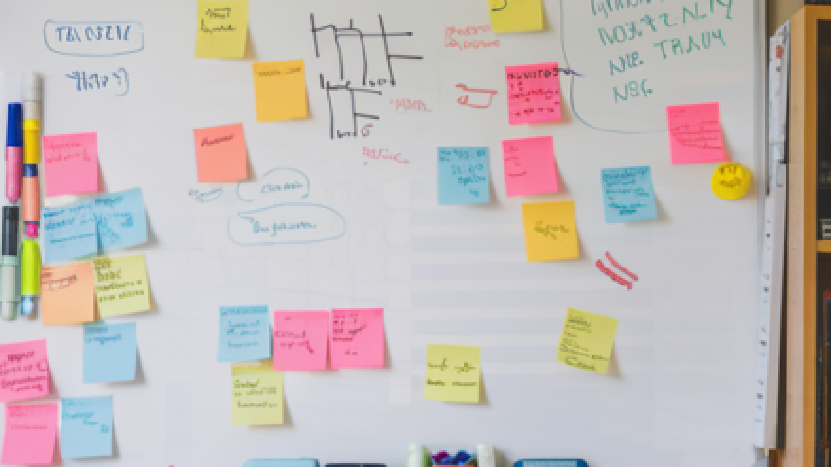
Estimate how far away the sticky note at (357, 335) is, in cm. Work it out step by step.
Edges: (357, 308), (357, 367)
Physical size ~ 11.1 cm
Apparent size = 367 - 308 = 59 px
Focal length ~ 1250 px
Distance from the camera = focal length * physical size / apparent size = 1250 * 11.1 / 59 = 235.2 cm
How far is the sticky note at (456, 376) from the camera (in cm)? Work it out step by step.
Edges: (451, 344), (451, 401)
Physical size ~ 10.7 cm
Apparent size = 401 - 344 = 57 px
Distance from the camera = focal length * physical size / apparent size = 1250 * 10.7 / 57 = 234.6 cm
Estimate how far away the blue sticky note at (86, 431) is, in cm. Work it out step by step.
Edges: (85, 396), (85, 458)
Physical size ~ 11.8 cm
Apparent size = 458 - 396 = 62 px
Distance from the camera = focal length * physical size / apparent size = 1250 * 11.8 / 62 = 237.9 cm
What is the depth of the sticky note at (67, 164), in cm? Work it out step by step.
Edges: (70, 133), (70, 194)
Physical size ~ 11.5 cm
Apparent size = 194 - 133 = 61 px
Distance from the camera = focal length * physical size / apparent size = 1250 * 11.5 / 61 = 235.7 cm
